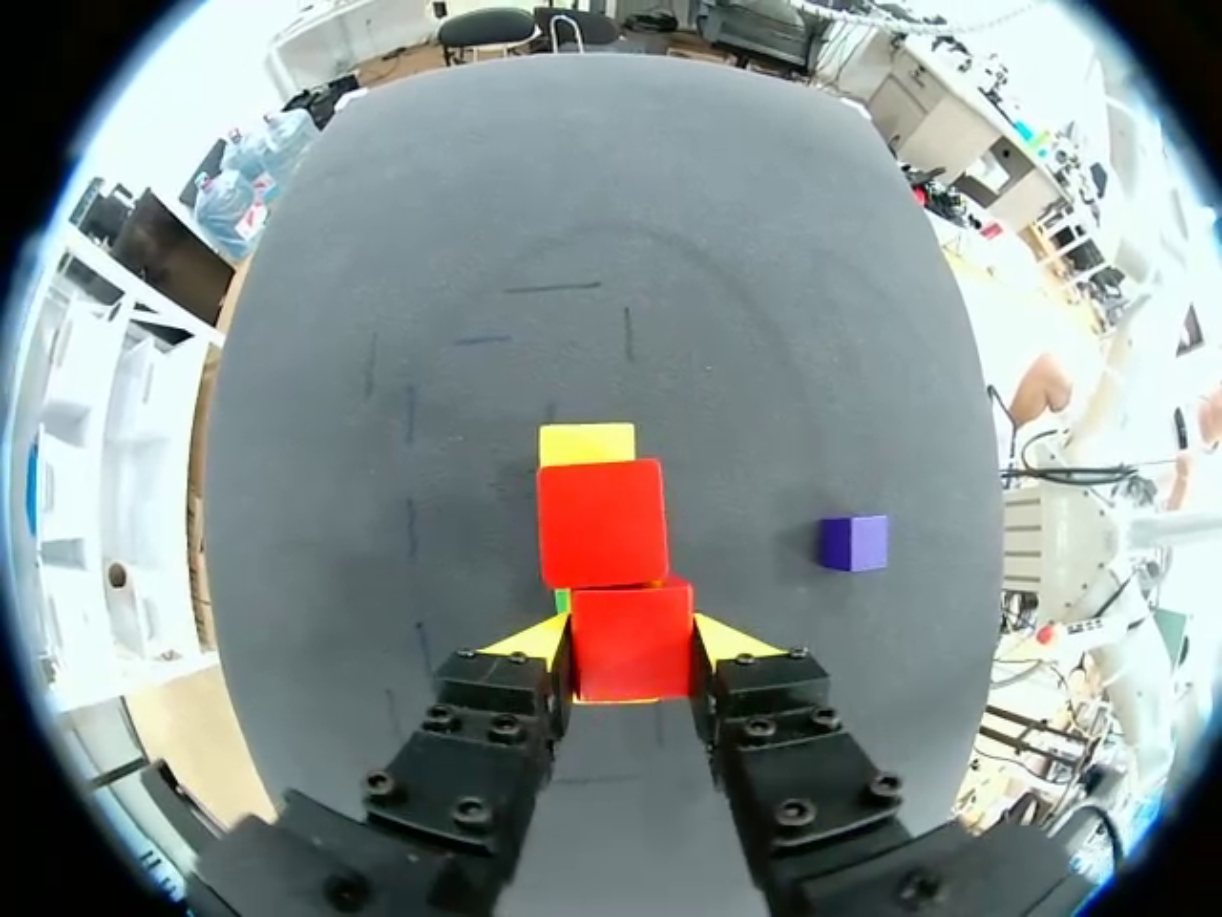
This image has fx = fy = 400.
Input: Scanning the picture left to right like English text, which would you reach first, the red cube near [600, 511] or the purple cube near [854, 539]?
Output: the red cube
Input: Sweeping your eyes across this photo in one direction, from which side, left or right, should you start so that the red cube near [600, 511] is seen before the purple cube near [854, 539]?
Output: left
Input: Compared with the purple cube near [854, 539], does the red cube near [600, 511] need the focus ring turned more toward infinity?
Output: no
